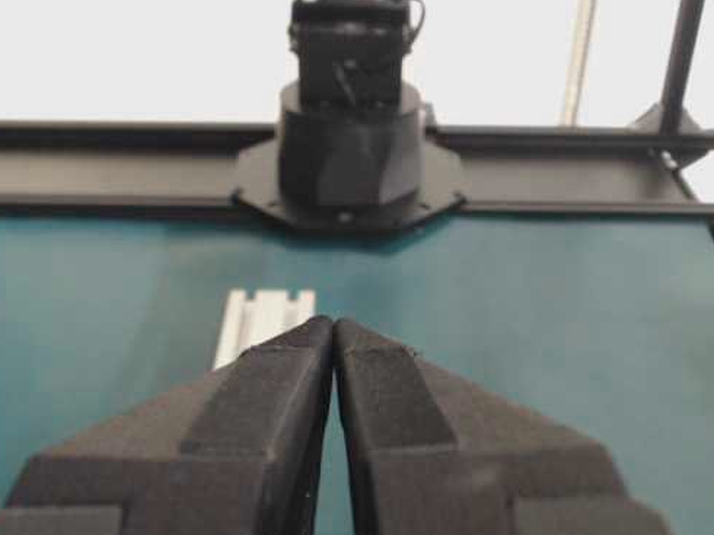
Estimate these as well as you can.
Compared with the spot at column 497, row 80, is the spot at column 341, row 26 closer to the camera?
Yes.
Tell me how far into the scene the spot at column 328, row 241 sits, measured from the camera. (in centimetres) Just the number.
77.9
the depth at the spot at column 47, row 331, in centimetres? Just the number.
65.6
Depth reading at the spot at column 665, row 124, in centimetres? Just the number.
96.8
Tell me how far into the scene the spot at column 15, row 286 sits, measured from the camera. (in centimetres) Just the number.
70.9
